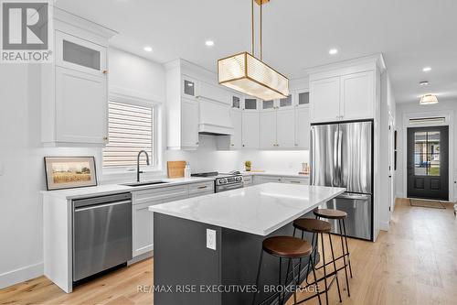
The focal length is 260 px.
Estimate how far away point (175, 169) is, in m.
4.36
